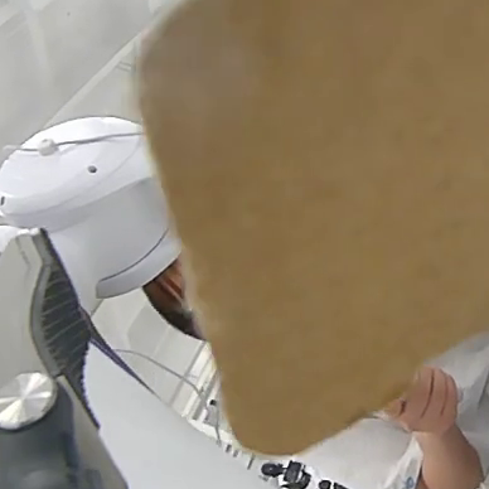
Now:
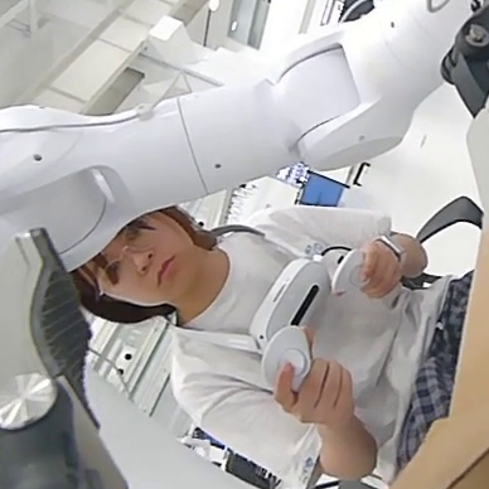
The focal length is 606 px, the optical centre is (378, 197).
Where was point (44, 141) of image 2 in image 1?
[101, 152]
